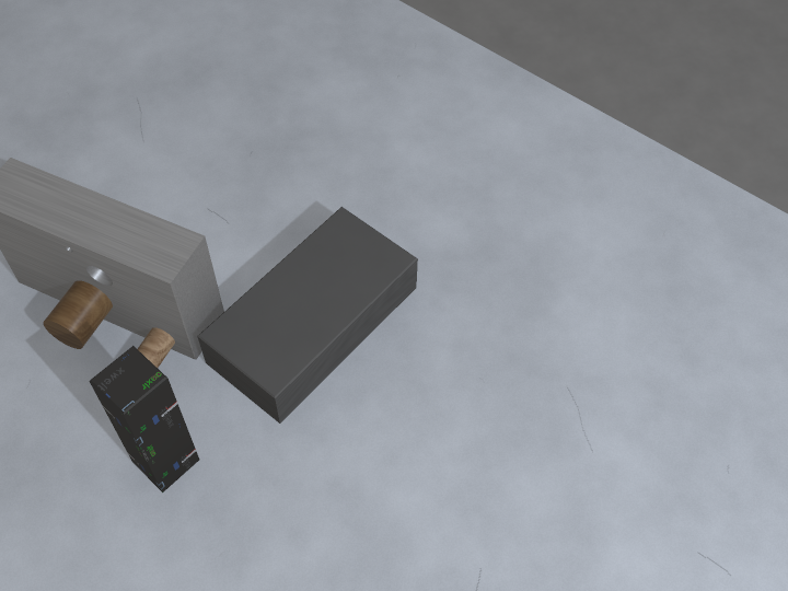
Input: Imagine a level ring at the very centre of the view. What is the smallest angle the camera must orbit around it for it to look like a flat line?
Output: ~57 deg
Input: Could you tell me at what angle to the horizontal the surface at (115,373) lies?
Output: ~0 deg
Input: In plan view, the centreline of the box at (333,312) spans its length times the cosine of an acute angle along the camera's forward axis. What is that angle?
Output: ~39 deg
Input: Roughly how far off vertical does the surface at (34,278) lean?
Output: ~0 deg
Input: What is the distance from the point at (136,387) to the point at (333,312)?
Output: ~5 inches
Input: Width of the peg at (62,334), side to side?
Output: ~1 inch
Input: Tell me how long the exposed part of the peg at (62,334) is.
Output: ~1 inch
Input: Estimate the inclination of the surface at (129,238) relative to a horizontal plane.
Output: ~0 deg
